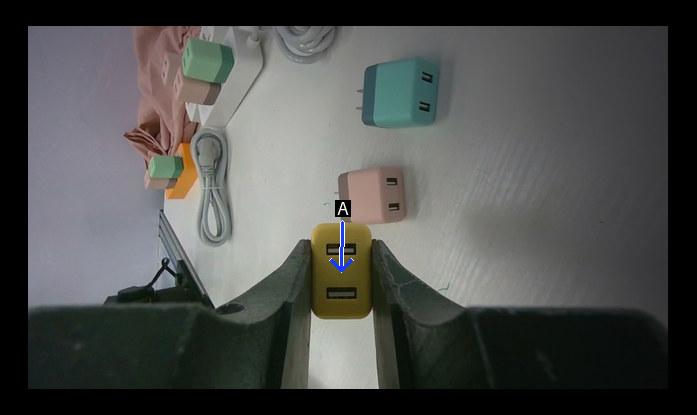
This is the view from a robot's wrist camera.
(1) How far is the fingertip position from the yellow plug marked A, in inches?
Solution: 0.7 inches
